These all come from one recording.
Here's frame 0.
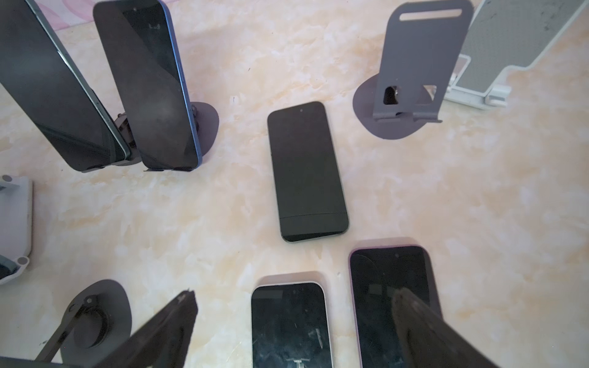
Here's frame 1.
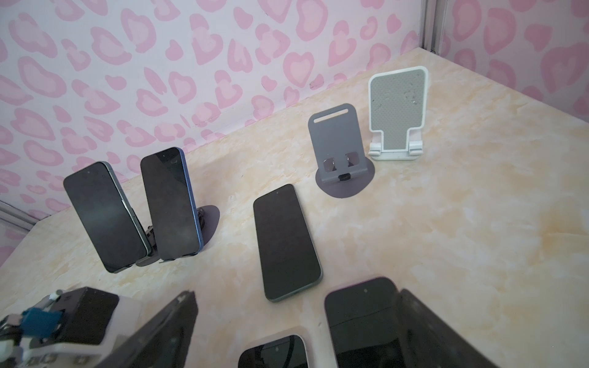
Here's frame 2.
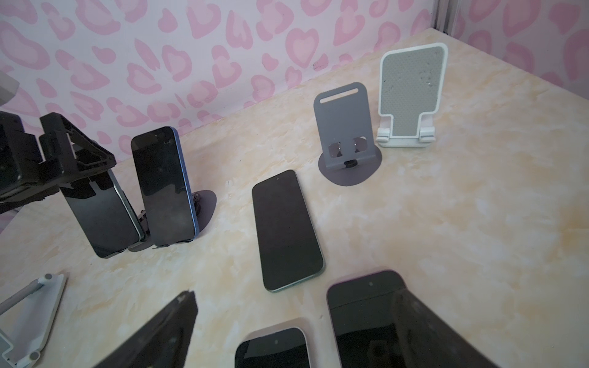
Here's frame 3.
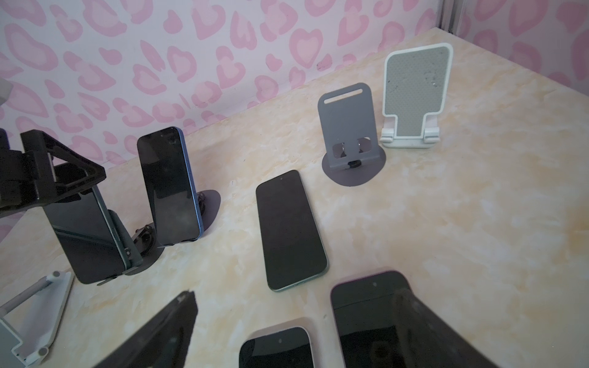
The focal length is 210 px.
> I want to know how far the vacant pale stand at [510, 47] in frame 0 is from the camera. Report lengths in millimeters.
184
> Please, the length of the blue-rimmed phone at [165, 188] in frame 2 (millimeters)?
145
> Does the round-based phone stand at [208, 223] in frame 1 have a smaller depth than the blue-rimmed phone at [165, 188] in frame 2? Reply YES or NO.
NO.
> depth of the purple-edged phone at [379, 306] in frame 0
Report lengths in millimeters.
179
